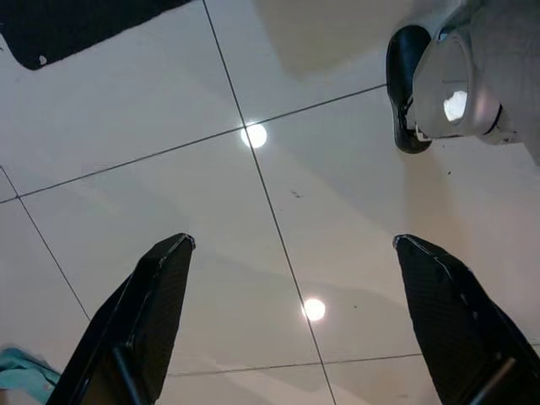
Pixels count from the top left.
Q1. Under 0.3m from the camera, the spot at pixel (x=340, y=145)?
A1. No

Q2. What's the z-distance of the spot at pixel (x=395, y=16) from the camera? Report lengths in metres. Digits only.
A2. 0.524

Q3. How far is the spot at pixel (x=317, y=292) located from the spot at pixel (x=340, y=145)? Report lengths in metres. Digits only.
A3. 0.323

Q4. Which sits closer to the camera, the spot at pixel (x=159, y=305) or the spot at pixel (x=439, y=98), in this frame?
A4. spot at pixel (x=159, y=305)

Q5. Estimate depth: the spot at pixel (x=317, y=292). Report lengths in metres. Digits only.
A5. 0.737

Q6. i need the depth for the spot at pixel (x=325, y=106)
Report lengths in metres. Digits only.
A6. 0.587

Q7. Say the depth of the spot at pixel (x=112, y=299). Report lengths in metres. Digits only.
A7. 0.076

